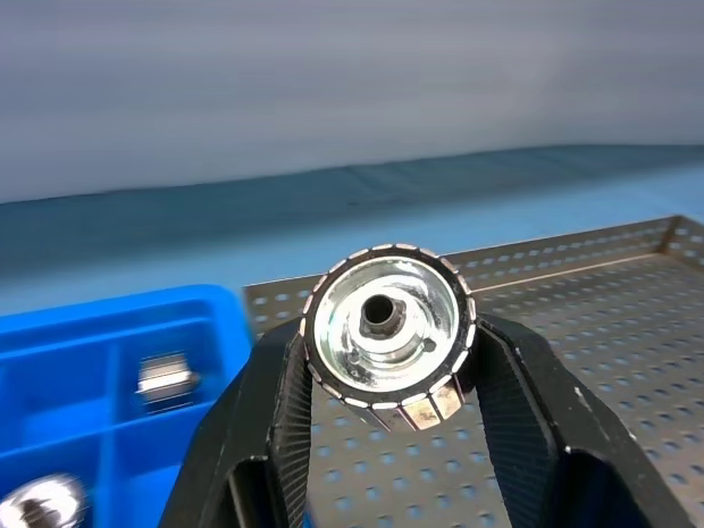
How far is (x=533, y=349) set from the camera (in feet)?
0.259

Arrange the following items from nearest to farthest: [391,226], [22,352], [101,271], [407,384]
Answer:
[407,384] < [22,352] < [101,271] < [391,226]

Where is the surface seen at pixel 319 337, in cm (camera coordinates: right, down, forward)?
(-0.7, 1.6, 9.9)

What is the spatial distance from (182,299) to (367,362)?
16.9 cm

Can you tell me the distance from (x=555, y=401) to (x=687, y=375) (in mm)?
283

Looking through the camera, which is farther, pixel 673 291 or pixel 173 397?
pixel 673 291

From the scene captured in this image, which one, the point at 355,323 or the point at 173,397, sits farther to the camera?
the point at 173,397

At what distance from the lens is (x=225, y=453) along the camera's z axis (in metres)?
0.064

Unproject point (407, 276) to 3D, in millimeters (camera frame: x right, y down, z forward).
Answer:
(13, 3, 104)

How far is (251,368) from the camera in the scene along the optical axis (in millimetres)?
78

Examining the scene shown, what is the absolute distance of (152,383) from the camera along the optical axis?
8.41 inches

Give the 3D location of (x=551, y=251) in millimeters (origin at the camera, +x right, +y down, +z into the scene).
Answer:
(158, -10, 353)

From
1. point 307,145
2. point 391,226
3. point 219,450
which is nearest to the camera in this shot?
point 219,450

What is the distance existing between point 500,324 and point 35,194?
510 millimetres

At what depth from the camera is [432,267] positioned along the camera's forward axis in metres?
0.103

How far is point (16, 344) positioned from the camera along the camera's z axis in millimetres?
214

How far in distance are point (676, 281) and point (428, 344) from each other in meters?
0.374

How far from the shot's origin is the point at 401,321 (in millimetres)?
97

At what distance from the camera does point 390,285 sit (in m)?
0.104

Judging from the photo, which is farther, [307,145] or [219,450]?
[307,145]

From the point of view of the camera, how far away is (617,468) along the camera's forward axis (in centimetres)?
6.0

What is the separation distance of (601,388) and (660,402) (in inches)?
1.30
